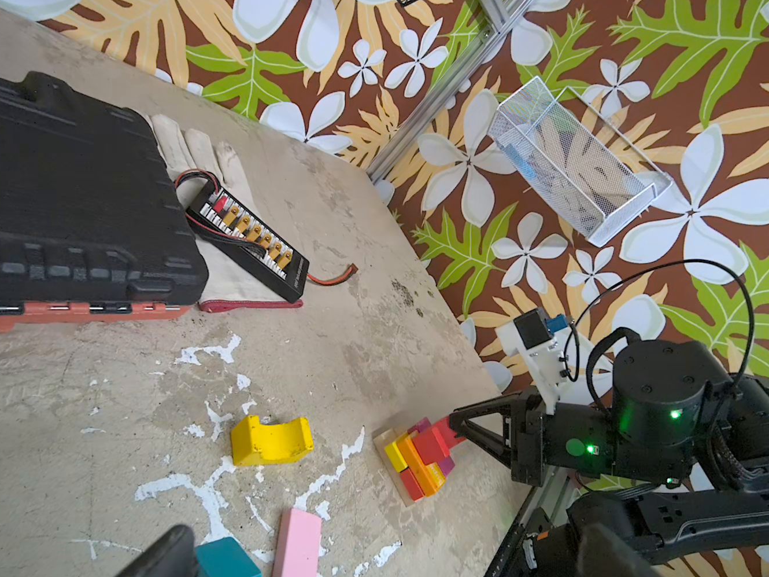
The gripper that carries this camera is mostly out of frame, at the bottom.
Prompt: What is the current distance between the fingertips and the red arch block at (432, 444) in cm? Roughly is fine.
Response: around 31 cm

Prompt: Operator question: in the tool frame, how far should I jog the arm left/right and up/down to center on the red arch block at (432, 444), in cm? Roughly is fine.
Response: 5 cm to the right, then 19 cm down

